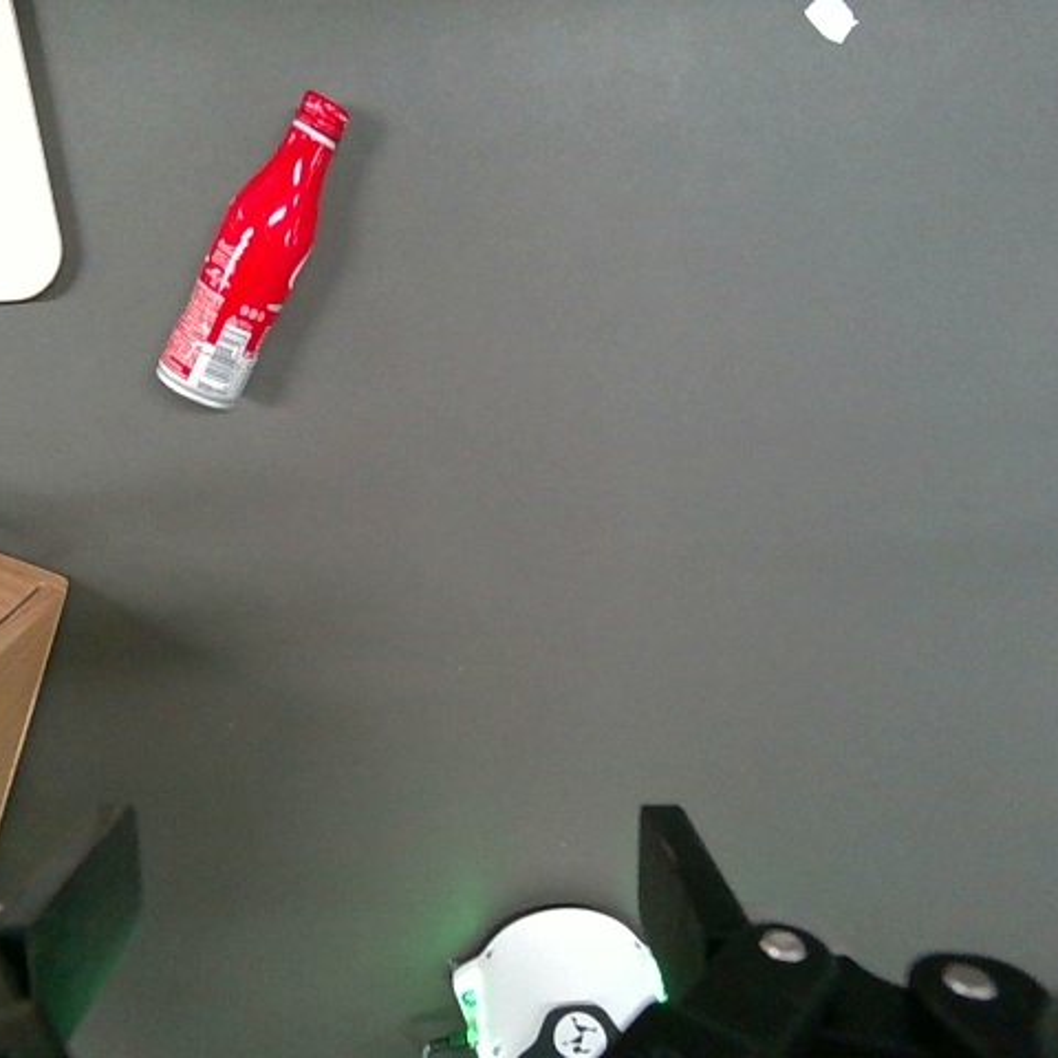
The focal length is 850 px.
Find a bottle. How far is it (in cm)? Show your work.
Pixel: (263, 241)
Endpoints: (190, 396), (330, 101)
Span in the image = √((330 - 190)² + (396 - 101)²) = 327 px
Actual span ≈ 18.4 cm
Depth = focal length · actual span / span in the image = 850 · 18.4 / 327 = 47.8 cm
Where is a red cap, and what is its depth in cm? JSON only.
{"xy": [318, 111], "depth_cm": 46.5}
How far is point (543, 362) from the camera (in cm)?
55.2
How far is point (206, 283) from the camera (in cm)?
49.0
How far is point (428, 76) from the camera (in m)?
0.49
